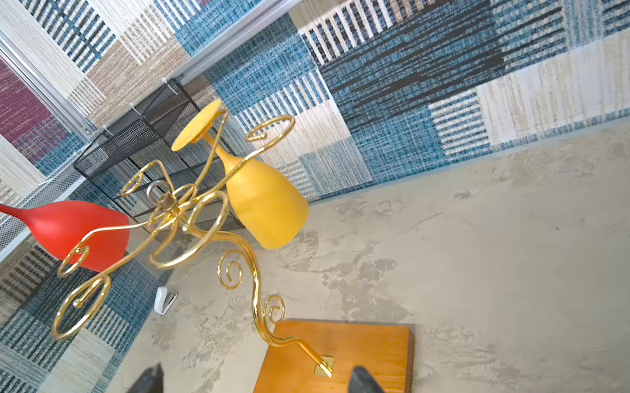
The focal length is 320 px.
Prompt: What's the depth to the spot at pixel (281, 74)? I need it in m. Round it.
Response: approximately 0.62 meters

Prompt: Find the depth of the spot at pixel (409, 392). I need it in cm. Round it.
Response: approximately 39 centimeters

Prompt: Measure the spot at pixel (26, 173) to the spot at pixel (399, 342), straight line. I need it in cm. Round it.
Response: approximately 86 centimeters

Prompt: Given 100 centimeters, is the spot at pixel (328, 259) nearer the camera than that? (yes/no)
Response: yes

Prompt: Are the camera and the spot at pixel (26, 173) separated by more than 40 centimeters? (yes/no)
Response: yes

